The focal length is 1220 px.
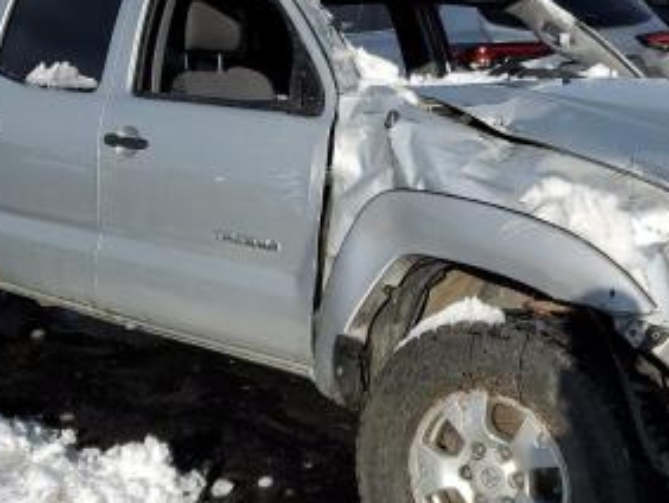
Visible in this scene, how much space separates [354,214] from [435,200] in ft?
1.07

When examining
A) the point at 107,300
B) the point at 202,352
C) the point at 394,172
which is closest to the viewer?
the point at 394,172

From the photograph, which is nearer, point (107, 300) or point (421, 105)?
point (421, 105)

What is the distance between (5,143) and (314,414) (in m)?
1.68

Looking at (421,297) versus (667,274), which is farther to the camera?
(421,297)

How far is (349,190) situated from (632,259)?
1.00m

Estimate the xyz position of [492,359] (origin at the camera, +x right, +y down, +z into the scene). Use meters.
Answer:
(0.43, 0.29, 3.27)

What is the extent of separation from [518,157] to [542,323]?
18.4 inches

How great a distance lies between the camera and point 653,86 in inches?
171

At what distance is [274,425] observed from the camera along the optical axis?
5.07 metres

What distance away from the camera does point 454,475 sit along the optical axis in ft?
11.4

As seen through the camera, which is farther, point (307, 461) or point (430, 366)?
point (307, 461)

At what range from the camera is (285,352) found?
157 inches

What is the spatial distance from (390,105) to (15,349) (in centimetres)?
330

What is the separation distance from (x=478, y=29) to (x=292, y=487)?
275 centimetres

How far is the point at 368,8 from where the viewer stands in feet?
16.5

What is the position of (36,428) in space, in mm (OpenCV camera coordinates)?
(-1173, 700, 4911)

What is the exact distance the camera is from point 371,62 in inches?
154

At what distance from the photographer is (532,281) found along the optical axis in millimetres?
3197

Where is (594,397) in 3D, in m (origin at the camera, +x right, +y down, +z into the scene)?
(0.67, 0.38, 3.10)

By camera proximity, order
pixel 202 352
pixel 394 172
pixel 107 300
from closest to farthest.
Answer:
pixel 394 172
pixel 107 300
pixel 202 352

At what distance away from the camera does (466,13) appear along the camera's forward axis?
5.70 m

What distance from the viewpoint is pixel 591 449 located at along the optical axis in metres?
3.09
